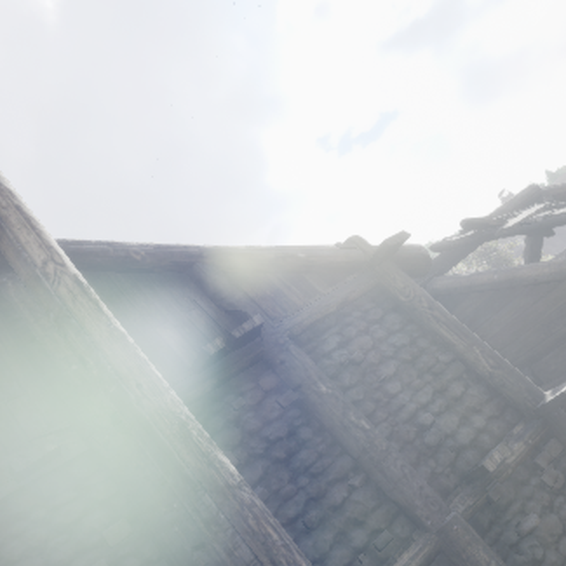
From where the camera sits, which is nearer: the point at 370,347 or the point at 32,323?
the point at 32,323

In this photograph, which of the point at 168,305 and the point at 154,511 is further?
the point at 168,305

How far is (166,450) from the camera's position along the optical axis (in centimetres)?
372

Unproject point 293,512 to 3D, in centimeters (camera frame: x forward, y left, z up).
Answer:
(601, -8, -249)

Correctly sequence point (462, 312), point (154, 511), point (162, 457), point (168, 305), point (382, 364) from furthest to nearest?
1. point (462, 312)
2. point (382, 364)
3. point (168, 305)
4. point (154, 511)
5. point (162, 457)

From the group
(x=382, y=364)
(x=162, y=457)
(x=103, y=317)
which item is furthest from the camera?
(x=382, y=364)

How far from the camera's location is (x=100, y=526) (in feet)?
17.2

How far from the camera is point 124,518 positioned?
17.6 feet

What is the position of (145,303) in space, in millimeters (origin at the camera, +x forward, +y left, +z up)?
(7016, 1807, -283)

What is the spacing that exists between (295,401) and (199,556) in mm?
2189

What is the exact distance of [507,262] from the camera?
29.6 metres

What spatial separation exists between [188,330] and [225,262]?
1.20 meters

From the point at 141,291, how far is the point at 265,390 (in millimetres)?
2047

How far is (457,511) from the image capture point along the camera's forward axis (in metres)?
6.49

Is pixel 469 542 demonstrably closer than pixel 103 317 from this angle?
No

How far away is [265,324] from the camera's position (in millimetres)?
7240

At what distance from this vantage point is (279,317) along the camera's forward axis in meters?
7.46

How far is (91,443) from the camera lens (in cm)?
568

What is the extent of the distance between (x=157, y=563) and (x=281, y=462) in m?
1.75

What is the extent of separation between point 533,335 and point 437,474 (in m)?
5.49

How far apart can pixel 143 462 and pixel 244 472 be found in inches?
45.1

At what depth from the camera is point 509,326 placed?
1161 centimetres

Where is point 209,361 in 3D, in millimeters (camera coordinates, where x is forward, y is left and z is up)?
(6358, 877, -918)
